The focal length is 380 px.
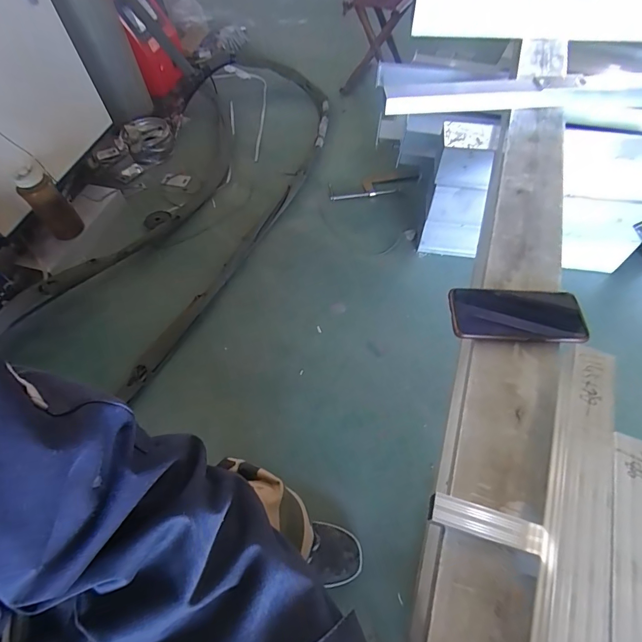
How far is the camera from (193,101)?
4.472ft

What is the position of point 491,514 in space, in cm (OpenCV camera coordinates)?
(15.7, 17.8, 34.9)

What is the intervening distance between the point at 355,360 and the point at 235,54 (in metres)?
1.30

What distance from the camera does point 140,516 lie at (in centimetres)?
24.8

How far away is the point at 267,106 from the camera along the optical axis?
1380 millimetres

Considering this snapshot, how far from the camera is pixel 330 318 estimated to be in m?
0.97

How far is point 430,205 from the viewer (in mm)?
942

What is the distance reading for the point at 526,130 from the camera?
68.1 cm

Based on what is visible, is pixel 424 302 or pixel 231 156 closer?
pixel 424 302

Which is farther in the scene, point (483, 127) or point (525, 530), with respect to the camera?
point (483, 127)

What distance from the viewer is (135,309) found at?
1059 mm

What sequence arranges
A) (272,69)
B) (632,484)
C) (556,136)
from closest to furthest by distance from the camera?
(632,484) → (556,136) → (272,69)

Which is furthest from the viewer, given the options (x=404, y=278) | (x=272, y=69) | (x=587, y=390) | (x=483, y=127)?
(x=272, y=69)

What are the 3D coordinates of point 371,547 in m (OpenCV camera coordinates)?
(0.096, 0.435, 0.730)

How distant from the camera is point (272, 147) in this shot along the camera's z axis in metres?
1.27

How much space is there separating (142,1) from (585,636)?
185.0 cm

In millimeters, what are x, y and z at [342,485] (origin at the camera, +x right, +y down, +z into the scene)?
(45, 334, 772)

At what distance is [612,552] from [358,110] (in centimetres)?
138.7

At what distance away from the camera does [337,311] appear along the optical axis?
3.238ft

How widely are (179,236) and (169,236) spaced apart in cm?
2.9

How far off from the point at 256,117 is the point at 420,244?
773 millimetres

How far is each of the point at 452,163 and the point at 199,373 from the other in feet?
2.44

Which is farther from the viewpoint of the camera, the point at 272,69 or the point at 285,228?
the point at 272,69
